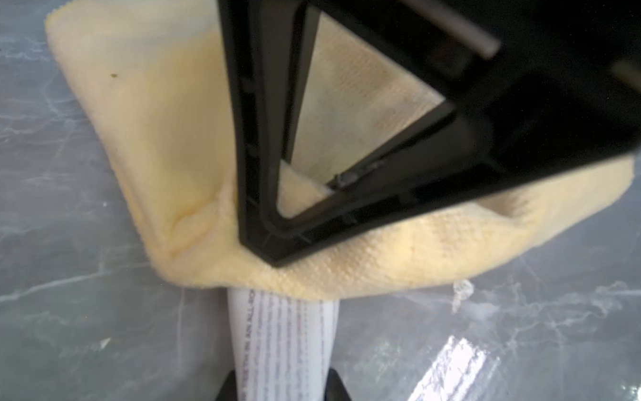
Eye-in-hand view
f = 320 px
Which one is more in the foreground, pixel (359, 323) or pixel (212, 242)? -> It looks like pixel (212, 242) is nearer.
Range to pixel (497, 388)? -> Its depth is about 116 mm.
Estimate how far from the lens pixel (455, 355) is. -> It's roughly 117 mm from the lens.
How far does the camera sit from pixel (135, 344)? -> Approximately 95 mm.
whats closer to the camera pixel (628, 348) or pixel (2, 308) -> That's pixel (2, 308).
